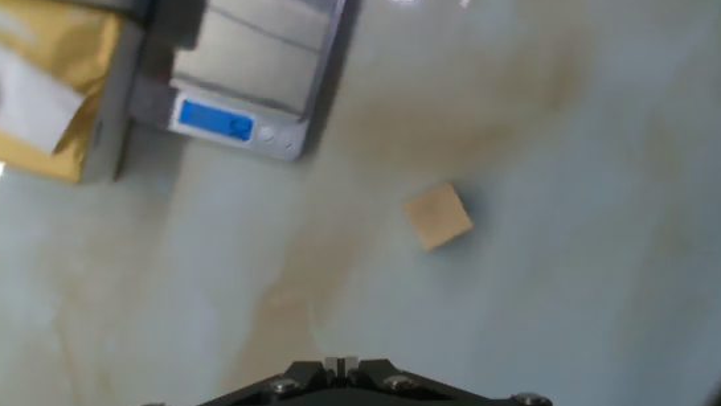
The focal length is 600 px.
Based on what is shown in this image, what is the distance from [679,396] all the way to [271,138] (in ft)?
0.960

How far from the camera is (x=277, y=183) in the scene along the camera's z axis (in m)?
0.363

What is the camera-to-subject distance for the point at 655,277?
367 mm

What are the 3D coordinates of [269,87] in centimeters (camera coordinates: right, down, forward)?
(-5.4, -6.8, 35.0)

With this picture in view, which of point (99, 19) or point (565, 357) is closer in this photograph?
point (99, 19)

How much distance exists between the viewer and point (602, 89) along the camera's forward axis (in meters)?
0.365

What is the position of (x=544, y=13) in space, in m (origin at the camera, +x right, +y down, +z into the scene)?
(0.111, -0.114, 0.363)

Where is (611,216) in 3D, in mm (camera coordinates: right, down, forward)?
(152, 8, 366)

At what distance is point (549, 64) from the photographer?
0.364 meters

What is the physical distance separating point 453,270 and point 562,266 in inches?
2.62

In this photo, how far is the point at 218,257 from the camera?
363 mm

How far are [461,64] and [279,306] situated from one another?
0.184 m

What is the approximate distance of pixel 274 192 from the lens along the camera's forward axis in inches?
14.29

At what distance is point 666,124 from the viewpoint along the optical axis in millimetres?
365

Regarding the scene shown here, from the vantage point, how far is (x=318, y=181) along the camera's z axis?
0.363 m

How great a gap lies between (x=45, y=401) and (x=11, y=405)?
21 mm

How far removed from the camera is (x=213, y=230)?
36.3 cm

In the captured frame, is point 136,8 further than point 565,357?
No

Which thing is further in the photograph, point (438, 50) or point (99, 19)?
point (438, 50)

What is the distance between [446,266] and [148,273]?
182 millimetres

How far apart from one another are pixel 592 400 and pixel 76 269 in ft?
1.063
